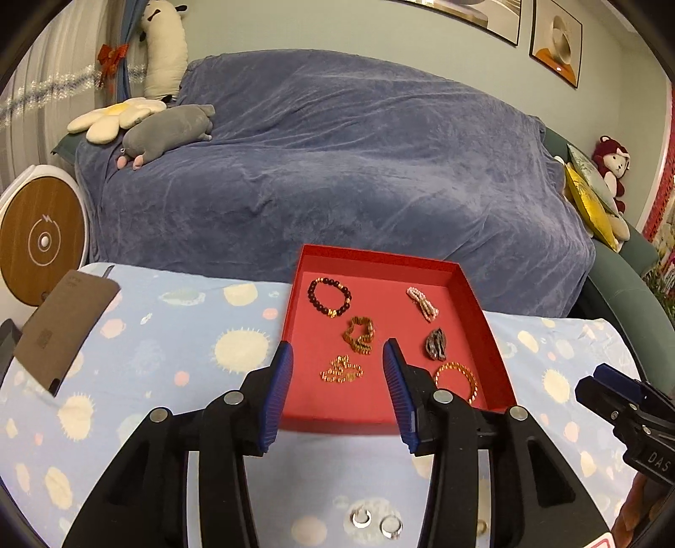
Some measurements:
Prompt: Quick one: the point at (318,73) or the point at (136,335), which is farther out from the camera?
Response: The point at (318,73).

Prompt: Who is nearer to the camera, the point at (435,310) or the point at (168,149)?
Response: The point at (435,310).

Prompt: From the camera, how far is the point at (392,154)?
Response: 92.1cm.

